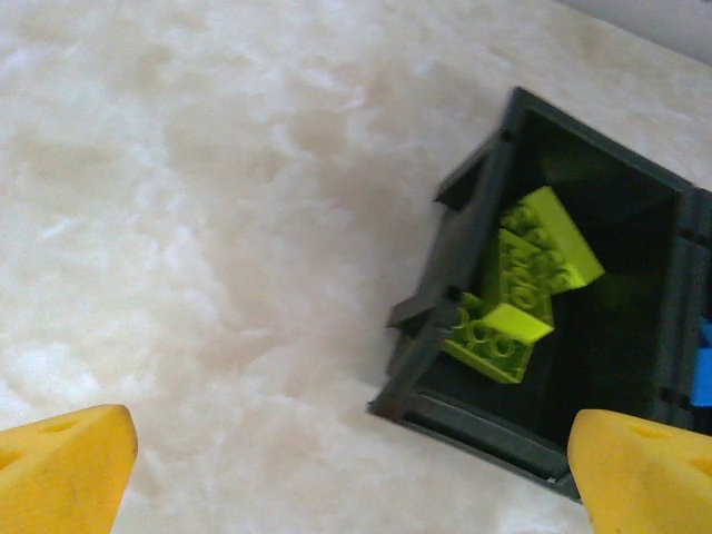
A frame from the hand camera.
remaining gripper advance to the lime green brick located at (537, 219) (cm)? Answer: Approx. 18.7 cm.
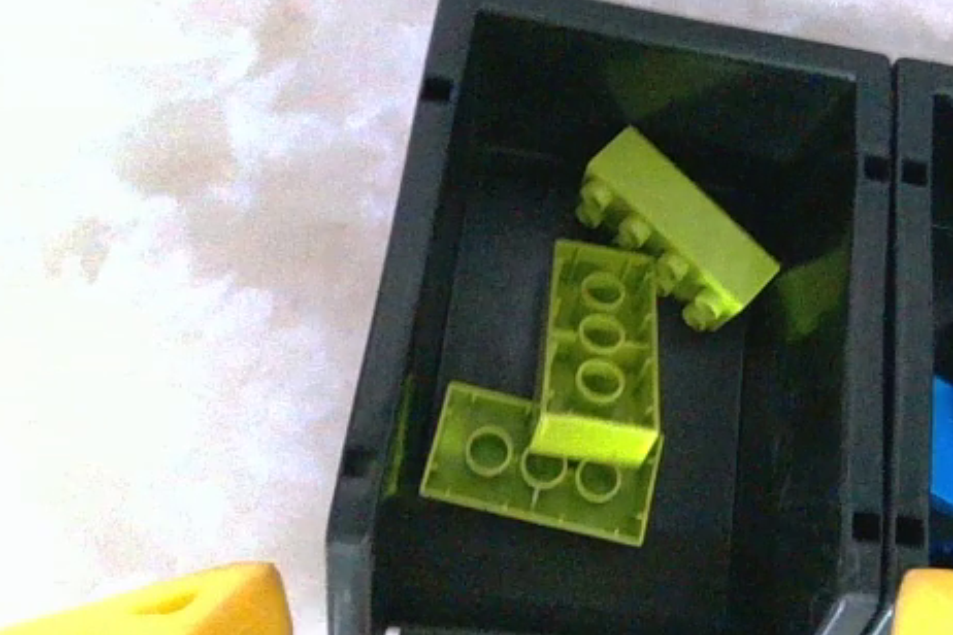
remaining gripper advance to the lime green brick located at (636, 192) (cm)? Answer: Approx. 16.6 cm.
